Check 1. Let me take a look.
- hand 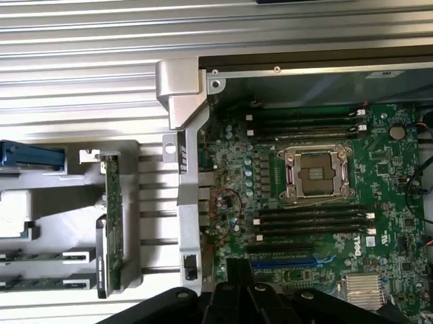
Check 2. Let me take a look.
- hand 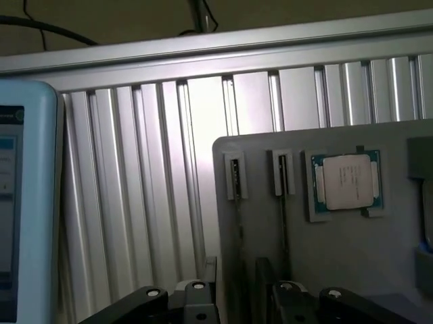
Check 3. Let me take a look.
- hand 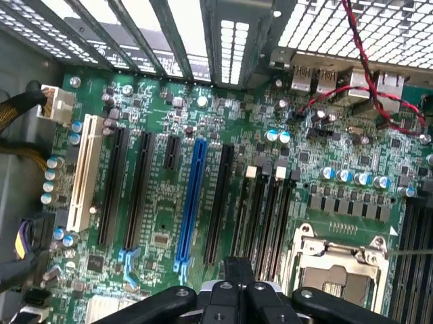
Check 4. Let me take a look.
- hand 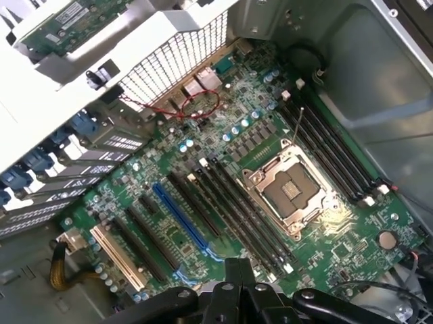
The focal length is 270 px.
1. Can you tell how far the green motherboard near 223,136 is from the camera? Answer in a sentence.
From the viewpoint of this photo, the green motherboard near 223,136 is 29.4cm away.
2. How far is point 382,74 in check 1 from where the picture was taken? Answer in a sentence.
As far as I can tell, point 382,74 in check 1 is 25.1cm from the camera.
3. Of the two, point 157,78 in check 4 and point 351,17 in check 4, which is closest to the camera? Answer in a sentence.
Between point 157,78 in check 4 and point 351,17 in check 4, the one more in the foreground is point 351,17 in check 4.
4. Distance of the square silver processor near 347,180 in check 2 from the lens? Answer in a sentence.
The square silver processor near 347,180 in check 2 sits 20.6cm from the camera.
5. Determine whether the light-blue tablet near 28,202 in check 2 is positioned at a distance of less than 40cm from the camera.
yes
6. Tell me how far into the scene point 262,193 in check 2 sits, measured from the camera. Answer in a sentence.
The estimated depth of point 262,193 in check 2 from the camera is 21.9cm.
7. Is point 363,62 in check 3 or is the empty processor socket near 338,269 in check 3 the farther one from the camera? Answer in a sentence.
Between point 363,62 in check 3 and the empty processor socket near 338,269 in check 3, the more distant from the lens is the empty processor socket near 338,269 in check 3.
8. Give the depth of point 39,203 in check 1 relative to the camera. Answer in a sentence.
Relative to the camera, point 39,203 in check 1 sits at a depth of 24.9cm.
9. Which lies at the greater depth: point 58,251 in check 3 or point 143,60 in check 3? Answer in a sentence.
Of the pair point 58,251 in check 3 and point 143,60 in check 3, the one farther out is point 58,251 in check 3.
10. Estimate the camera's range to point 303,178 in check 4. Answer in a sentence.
The estimated depth of point 303,178 in check 4 from the camera is 30.1cm.
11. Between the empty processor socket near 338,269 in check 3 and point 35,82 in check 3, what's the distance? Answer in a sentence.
Point 35,82 in check 3 lies at a distance from the empty processor socket near 338,269 in check 3 of about 26.0cm.
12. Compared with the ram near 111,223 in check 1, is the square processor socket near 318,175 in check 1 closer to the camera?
no
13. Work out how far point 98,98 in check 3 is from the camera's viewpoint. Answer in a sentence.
Point 98,98 in check 3 sits 20.5cm from the camera.
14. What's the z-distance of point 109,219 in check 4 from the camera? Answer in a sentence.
As far as I can tell, point 109,219 in check 4 is 30.2cm from the camera.
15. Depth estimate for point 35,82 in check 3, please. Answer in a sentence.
As far as I can tell, point 35,82 in check 3 is 18.8cm from the camera.
